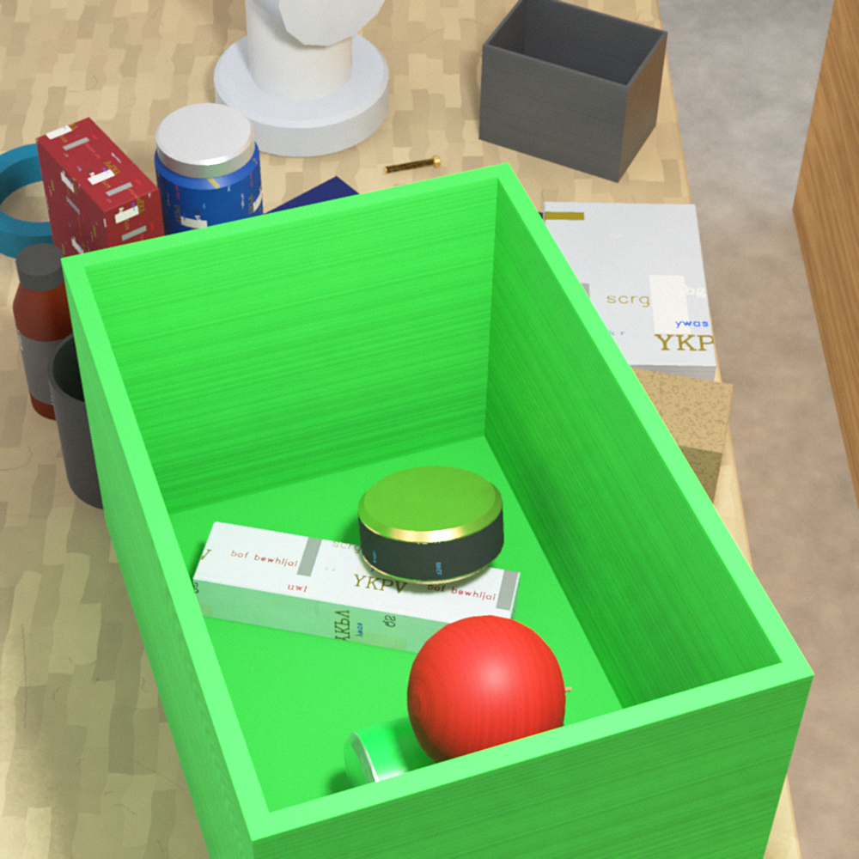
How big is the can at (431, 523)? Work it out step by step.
True size ≈ 8.3 cm
Opposite edges: (359, 530), (503, 518)
Apparent size = √((503 − 359)² + (530 − 518)²) = 144 px
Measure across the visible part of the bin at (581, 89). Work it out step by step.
True size ≈ 14.5 cm
Opposite edges: (482, 61), (657, 111)
Apparent size = √((657 − 482)² + (111 − 61)²) = 182 px
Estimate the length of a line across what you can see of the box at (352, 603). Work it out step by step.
True size ≈ 5.1 cm
Opposite edges: (347, 640), (361, 554)
Apparent size = √((361 − 347)² + (640 − 554)²) = 87 px
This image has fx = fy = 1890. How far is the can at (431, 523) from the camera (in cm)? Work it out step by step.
Distance = focal length × true size / apparent size = 1890 × 8.3 / 144 = 108.9 cm
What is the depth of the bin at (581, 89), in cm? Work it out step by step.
Distance = focal length × true size / apparent size = 1890 × 14.5 / 182 = 150.6 cm
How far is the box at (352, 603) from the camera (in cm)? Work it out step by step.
Distance = focal length × true size / apparent size = 1890 × 5.1 / 87 = 110.8 cm
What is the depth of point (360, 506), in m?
1.107
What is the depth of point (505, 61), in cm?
139.2
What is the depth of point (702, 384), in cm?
115.1
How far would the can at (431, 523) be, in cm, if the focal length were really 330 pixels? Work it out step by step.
Distance = focal length × true size / apparent size = 330 × 8.3 / 144 = 19.0 cm
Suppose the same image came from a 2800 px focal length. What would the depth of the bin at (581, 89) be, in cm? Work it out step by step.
Distance = focal length × true size / apparent size = 2800 × 14.5 / 182 = 223.1 cm
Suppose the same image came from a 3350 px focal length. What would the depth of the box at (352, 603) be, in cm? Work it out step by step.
Distance = focal length × true size / apparent size = 3350 × 5.1 / 87 = 196.4 cm
